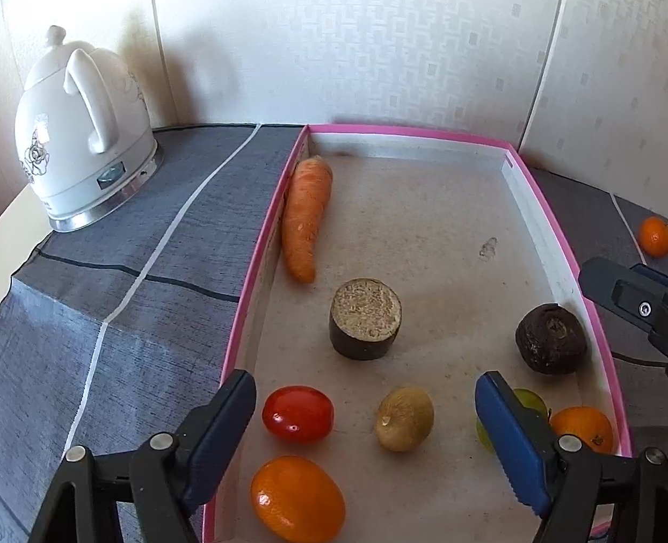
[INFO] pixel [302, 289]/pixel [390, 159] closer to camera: pixel [302, 289]
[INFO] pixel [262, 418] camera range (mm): 130
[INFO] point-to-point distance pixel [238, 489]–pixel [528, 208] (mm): 265
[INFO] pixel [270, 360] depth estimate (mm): 163
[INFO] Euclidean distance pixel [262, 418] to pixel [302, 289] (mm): 81
